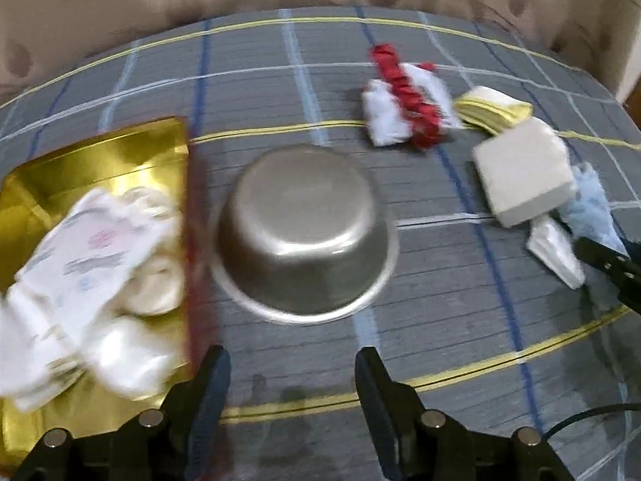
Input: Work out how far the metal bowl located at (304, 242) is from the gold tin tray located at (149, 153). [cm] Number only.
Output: 15.6
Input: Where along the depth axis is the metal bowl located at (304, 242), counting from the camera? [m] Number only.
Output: 0.177
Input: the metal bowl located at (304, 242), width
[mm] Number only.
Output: 112
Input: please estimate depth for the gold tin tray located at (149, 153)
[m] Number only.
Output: 0.241
